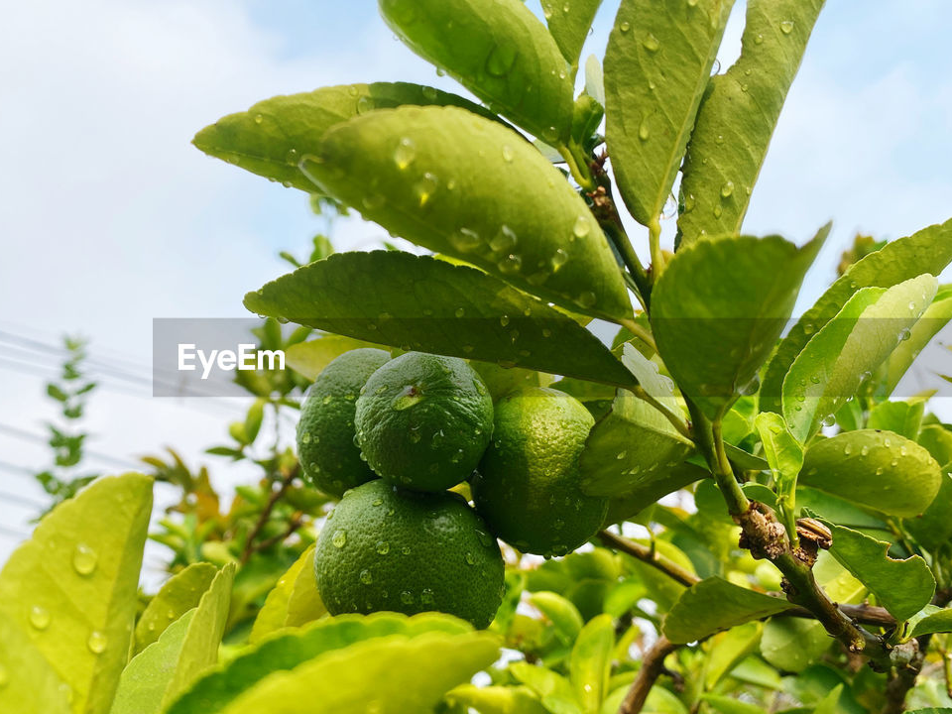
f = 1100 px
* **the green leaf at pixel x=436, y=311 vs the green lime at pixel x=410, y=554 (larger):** The green leaf
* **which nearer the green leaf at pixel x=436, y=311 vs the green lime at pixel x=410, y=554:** The green leaf
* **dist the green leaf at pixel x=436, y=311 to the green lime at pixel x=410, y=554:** 6.0 centimeters
